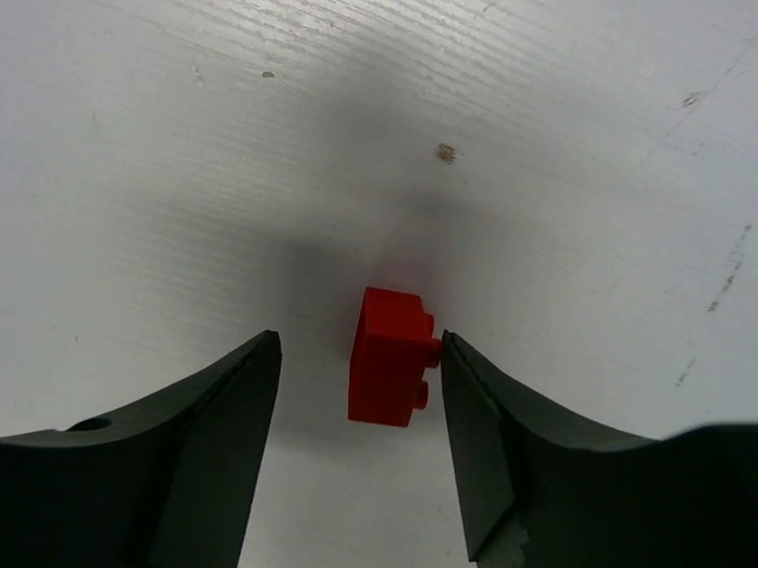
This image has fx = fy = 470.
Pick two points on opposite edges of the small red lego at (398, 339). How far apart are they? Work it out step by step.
Actual size ≈ 4.2 cm
Edges: (382, 424), (408, 294)
Size in the image = √((408 − 382)² + (424 − 294)²) = 133 px
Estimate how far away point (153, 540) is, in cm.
6.9
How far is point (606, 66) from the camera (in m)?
0.132
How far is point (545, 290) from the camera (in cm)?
16.2
